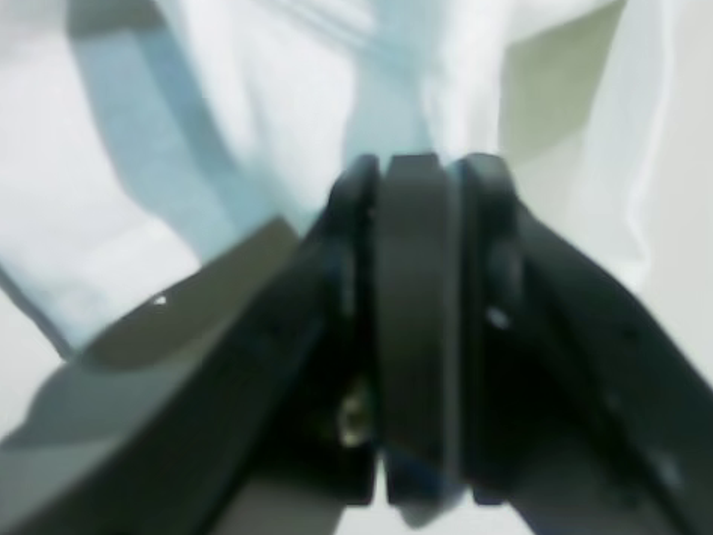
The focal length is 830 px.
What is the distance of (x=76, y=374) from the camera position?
15.6 centimetres

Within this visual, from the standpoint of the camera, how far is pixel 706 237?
0.693 ft

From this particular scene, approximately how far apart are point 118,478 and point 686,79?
0.194 metres

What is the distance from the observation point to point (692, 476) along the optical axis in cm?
6.1

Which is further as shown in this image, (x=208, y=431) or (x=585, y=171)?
(x=585, y=171)

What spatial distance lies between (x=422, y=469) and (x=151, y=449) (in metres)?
0.035

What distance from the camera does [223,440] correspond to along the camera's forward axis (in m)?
0.072

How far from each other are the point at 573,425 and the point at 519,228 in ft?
0.087

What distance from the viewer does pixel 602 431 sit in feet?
0.226

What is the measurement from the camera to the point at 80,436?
0.508ft

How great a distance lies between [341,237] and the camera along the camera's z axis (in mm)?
100

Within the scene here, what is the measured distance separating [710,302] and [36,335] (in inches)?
6.22

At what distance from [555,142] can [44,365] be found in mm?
126

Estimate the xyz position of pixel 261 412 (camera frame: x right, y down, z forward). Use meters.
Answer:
(-0.008, 0.013, 0.075)

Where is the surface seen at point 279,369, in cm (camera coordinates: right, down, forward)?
(-0.7, 1.0, 8.0)

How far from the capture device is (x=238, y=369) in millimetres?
81

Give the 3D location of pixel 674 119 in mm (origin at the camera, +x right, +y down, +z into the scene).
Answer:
(85, -40, 211)

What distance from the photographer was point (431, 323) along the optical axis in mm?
93

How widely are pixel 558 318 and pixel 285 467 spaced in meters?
0.030

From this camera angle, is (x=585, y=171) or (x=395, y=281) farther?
(x=585, y=171)
